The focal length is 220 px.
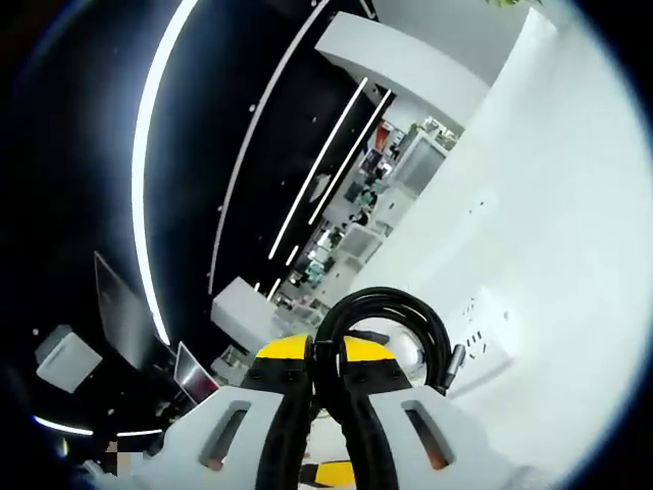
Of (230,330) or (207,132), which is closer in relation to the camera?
(207,132)

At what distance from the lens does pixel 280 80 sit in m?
2.222

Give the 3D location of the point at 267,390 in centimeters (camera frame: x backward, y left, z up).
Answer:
(-6.4, 2.1, -5.4)

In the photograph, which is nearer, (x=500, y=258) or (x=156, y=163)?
(x=500, y=258)

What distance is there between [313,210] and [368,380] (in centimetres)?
535.1

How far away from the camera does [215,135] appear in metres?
2.154

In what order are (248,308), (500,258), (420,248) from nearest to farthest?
(500,258) → (420,248) → (248,308)

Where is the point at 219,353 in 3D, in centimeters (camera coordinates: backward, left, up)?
(-467.5, 278.5, -291.3)

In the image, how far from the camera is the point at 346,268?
2721 mm

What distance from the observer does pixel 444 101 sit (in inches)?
69.75

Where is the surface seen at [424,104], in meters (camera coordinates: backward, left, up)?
(-1.958, -1.180, 1.645)

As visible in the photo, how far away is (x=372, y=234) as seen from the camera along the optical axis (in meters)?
2.270

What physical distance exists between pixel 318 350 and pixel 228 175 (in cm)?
322.4

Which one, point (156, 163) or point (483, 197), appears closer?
point (483, 197)

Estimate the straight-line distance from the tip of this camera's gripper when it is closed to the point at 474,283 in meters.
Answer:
0.210

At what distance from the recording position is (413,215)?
0.760m

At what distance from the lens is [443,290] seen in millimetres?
294

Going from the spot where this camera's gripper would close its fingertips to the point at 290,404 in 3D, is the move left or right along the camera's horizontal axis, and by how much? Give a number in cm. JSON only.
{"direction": "left", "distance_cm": 2.3}

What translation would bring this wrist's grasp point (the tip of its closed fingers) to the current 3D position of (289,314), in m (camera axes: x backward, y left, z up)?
(-3.265, 0.604, -1.121)

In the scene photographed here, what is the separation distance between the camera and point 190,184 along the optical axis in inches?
90.99

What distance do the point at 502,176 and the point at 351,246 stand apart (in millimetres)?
2192

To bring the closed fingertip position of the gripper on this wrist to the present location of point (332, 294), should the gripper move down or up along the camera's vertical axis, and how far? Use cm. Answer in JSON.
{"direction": "down", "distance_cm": 64.3}

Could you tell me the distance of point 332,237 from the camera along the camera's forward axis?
16.937 ft

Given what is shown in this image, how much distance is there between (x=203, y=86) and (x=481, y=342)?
8.716 ft

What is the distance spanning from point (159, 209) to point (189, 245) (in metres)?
0.973

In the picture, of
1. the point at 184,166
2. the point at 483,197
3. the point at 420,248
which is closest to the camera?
the point at 483,197

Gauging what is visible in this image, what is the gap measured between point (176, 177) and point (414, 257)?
8.763ft
